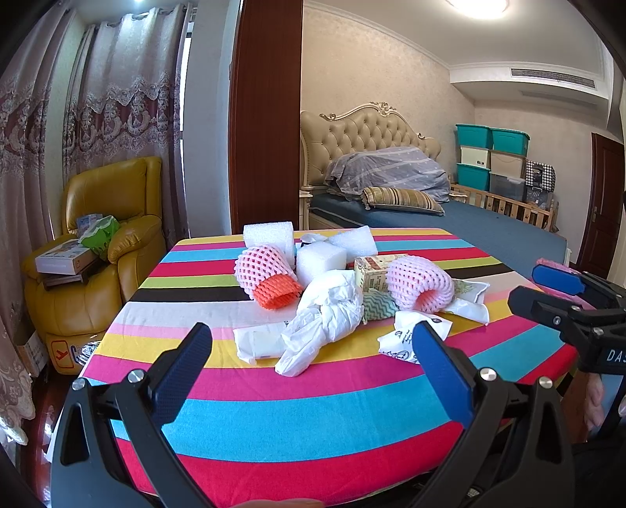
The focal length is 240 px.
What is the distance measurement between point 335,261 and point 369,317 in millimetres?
99

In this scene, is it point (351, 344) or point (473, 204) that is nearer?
point (351, 344)

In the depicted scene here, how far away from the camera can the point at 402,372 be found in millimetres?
227

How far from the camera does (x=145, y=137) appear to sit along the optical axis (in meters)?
1.361

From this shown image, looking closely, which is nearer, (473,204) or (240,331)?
(240,331)

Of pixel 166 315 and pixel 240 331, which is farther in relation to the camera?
pixel 166 315

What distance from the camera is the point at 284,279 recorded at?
1.093 feet

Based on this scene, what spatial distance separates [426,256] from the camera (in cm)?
50.9

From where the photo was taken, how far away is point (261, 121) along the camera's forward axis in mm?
782

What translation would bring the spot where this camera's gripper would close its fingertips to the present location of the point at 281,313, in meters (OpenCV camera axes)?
(-0.044, 0.046, 0.199)

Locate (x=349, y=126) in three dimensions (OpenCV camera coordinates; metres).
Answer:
(0.366, -1.268, 2.099)

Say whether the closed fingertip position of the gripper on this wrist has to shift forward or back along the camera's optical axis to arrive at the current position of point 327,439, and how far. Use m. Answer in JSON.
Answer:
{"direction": "forward", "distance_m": 0.031}

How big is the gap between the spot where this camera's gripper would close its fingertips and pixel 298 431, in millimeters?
125

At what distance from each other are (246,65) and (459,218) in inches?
62.42

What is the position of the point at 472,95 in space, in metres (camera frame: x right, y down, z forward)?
(2.776, -2.779, 2.764)

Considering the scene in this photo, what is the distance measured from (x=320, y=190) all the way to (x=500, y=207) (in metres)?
2.507

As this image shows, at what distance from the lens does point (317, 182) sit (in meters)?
2.159

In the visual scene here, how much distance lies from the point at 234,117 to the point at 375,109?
2.051 m

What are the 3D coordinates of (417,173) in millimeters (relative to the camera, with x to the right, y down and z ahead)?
(951, -748, 1946)

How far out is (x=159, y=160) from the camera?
141.5cm

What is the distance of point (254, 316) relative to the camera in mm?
320

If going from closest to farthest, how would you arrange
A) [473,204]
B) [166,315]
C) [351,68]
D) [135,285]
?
[166,315] < [135,285] < [351,68] < [473,204]

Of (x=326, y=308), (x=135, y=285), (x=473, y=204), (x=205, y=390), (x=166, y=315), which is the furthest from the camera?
(x=473, y=204)

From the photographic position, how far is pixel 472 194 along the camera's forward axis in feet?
9.552

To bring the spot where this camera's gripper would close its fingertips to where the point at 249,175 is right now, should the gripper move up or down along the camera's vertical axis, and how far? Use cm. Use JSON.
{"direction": "up", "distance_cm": 33.2}

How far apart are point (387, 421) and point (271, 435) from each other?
0.104 metres

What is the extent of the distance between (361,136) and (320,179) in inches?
25.64
